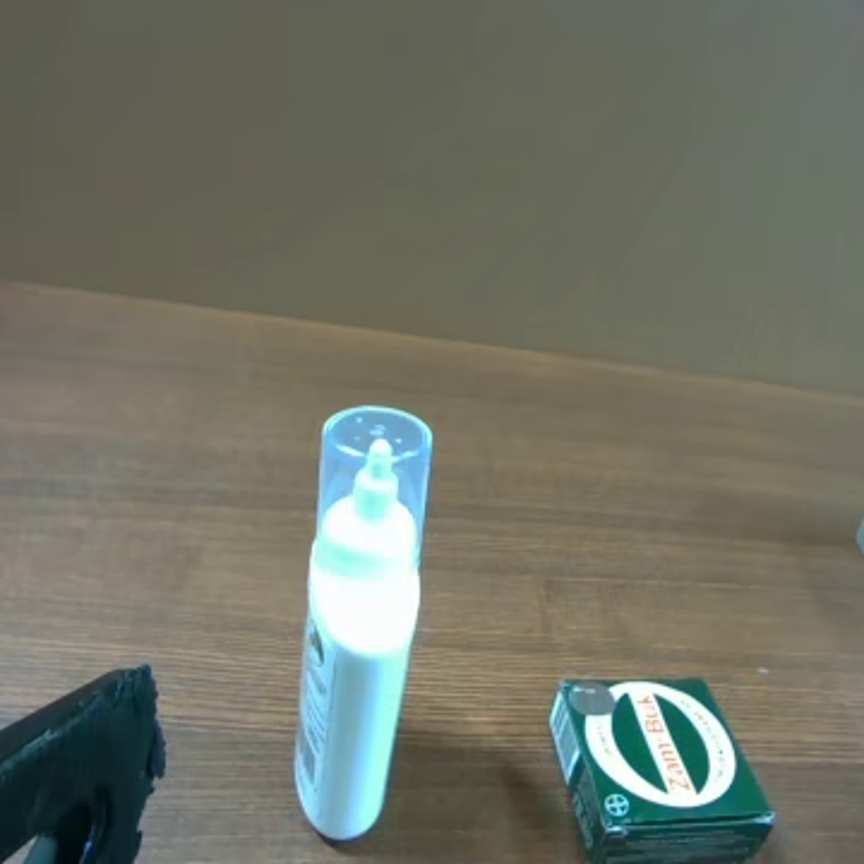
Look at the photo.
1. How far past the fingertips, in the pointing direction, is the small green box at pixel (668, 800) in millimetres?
110
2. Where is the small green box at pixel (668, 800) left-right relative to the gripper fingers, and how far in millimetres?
right 44
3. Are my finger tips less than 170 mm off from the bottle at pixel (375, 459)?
yes
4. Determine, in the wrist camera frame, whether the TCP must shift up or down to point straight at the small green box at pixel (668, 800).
down
